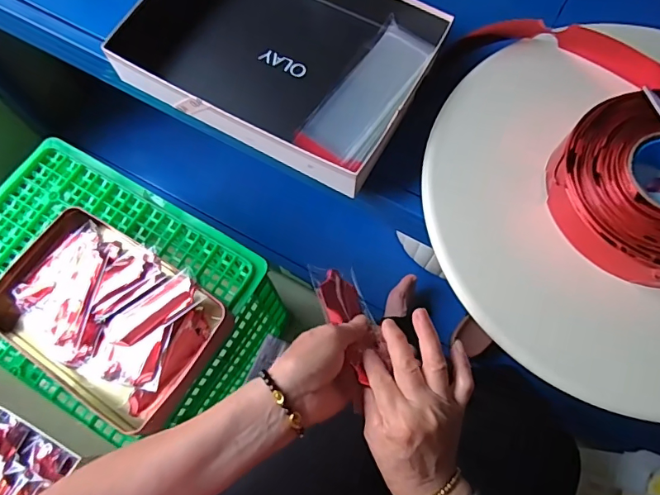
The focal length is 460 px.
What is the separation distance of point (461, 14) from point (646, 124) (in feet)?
0.883

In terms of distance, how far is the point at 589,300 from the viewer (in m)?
0.425

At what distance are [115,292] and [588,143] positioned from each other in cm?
59.6

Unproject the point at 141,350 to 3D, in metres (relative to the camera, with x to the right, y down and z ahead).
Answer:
(-0.256, 0.141, 0.620)

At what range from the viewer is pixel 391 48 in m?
0.523

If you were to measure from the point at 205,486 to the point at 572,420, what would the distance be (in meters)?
0.671

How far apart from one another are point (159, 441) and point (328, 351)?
0.139 meters

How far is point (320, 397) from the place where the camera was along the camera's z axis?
1.185ft

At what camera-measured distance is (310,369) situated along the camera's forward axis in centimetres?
35.1

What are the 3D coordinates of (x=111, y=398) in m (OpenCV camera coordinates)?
(-0.297, 0.206, 0.619)

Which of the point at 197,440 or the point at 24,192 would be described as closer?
the point at 197,440

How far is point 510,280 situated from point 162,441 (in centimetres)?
32.3

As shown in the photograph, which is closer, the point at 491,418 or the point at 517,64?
the point at 517,64

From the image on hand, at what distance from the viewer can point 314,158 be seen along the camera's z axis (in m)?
0.464

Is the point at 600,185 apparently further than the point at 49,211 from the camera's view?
No

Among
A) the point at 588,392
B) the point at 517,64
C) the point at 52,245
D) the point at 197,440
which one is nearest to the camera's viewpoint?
the point at 197,440

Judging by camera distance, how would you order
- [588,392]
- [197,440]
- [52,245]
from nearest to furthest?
[197,440] < [588,392] < [52,245]

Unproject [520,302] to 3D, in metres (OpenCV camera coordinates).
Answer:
(0.175, 0.051, 0.423)

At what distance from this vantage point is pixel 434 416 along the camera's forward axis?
34.1cm

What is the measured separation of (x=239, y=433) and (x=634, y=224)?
36.8cm

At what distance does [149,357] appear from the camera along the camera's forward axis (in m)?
0.616

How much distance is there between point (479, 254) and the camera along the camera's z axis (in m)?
0.433

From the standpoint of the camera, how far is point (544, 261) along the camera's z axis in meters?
0.428
